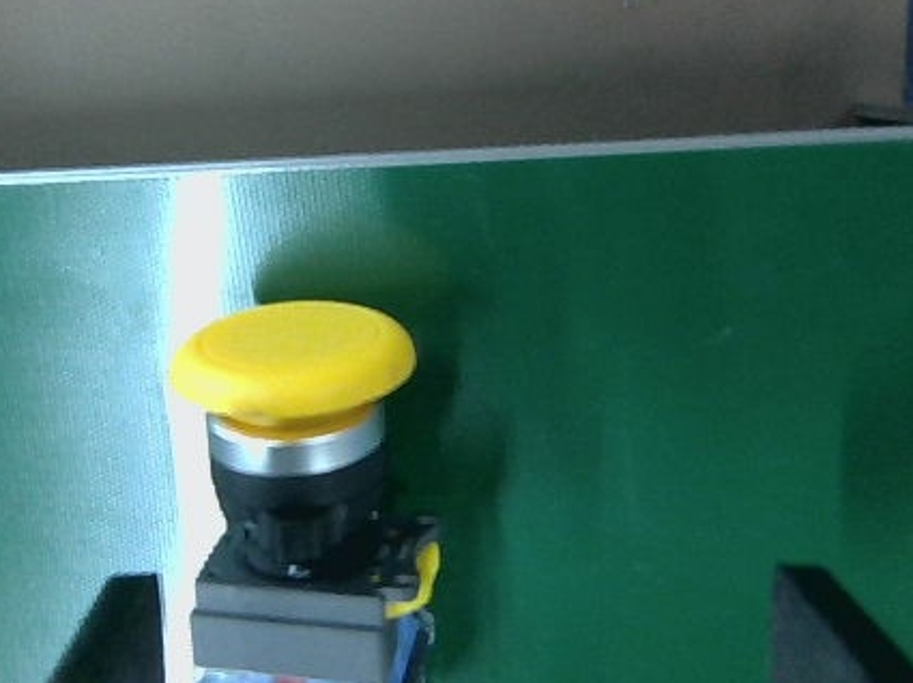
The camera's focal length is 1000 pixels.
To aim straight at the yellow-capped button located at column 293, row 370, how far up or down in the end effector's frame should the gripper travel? Up 3.6cm
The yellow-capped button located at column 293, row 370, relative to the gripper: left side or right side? Left
